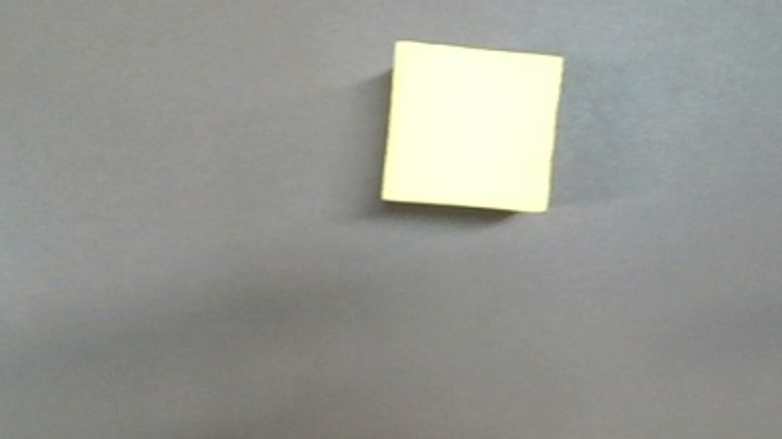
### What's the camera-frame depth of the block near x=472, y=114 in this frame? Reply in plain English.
The block near x=472, y=114 sits 11.6 in from the camera.

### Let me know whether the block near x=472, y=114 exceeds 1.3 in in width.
Yes.

